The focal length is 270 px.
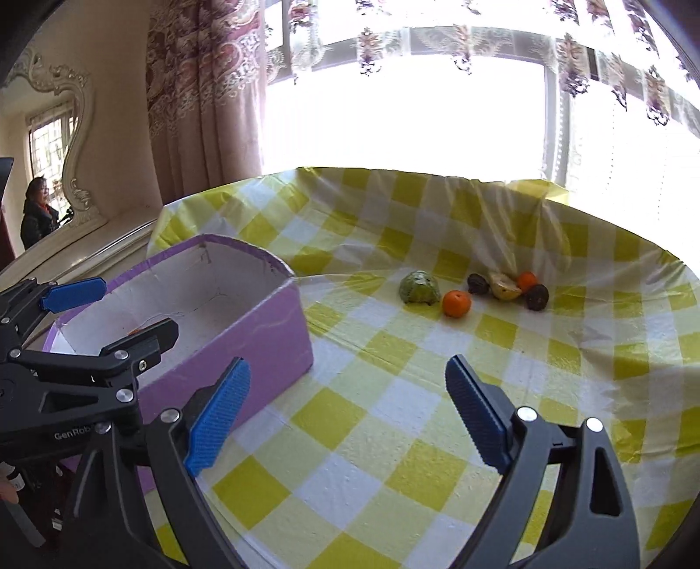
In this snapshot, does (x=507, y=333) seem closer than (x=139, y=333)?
No

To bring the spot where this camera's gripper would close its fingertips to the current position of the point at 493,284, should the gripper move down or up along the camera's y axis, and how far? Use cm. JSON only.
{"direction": "up", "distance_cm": 4.2}

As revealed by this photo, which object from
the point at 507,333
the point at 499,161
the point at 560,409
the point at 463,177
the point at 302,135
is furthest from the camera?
the point at 302,135

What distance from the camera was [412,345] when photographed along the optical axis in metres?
0.327

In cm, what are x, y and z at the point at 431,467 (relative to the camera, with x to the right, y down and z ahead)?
(7.4, 15.9, 19.5)

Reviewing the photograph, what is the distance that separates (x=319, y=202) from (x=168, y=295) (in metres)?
0.343

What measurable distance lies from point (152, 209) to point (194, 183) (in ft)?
0.913

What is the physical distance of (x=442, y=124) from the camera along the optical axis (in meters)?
0.418

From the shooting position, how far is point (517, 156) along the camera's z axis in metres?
0.433

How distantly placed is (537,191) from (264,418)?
502 millimetres

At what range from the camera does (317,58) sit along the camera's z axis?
47.7 centimetres

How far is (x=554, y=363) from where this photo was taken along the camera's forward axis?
0.268m

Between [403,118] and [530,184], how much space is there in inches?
10.88

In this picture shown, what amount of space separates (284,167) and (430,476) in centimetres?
65.0

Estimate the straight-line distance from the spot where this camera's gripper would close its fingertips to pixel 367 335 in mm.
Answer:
221

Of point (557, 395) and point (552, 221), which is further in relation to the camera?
point (552, 221)

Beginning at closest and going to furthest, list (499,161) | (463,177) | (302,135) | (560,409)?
1. (560,409)
2. (463,177)
3. (499,161)
4. (302,135)

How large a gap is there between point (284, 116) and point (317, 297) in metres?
0.488

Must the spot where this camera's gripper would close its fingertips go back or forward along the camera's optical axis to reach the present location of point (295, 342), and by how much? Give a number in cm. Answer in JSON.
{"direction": "forward", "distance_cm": 13.8}

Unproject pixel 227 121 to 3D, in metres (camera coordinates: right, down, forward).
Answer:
(-0.251, -0.345, 0.437)

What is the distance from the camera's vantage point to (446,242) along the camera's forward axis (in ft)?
1.465

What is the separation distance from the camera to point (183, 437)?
0.063 metres

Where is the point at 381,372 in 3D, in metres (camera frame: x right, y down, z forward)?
(0.037, 0.095, 0.296)

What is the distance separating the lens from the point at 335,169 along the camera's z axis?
0.519m

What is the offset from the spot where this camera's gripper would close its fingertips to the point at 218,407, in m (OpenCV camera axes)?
(-0.046, 0.005, -0.049)

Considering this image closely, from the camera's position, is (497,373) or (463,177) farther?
(463,177)

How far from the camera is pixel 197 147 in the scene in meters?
0.493
